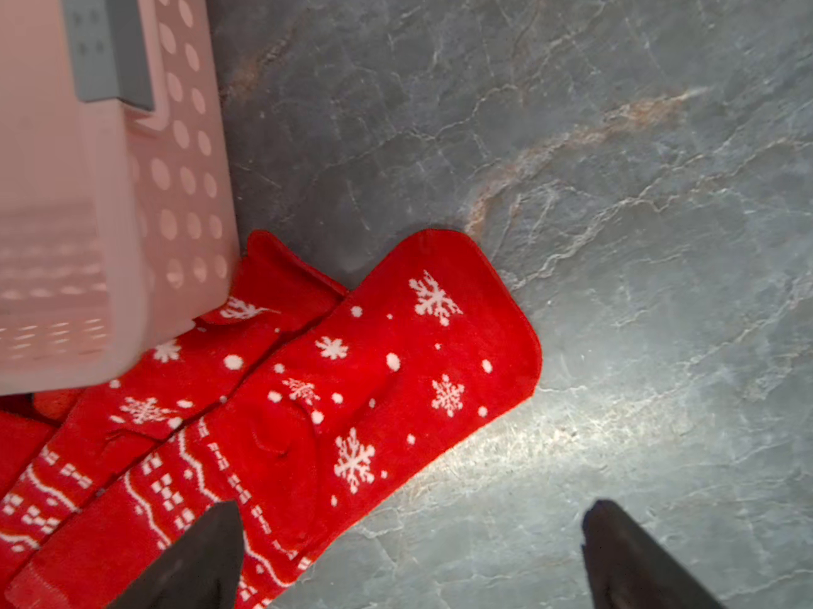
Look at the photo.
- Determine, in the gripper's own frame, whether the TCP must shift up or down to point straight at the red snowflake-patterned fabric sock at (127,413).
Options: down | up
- down
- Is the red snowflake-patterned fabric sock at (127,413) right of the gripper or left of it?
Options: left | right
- left
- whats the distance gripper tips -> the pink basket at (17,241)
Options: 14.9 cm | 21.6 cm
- 21.6 cm
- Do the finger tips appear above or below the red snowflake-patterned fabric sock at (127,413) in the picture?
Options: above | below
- below
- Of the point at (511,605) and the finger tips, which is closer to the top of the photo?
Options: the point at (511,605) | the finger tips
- the finger tips
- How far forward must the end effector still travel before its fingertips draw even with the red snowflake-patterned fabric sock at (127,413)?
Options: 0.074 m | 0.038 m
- 0.074 m
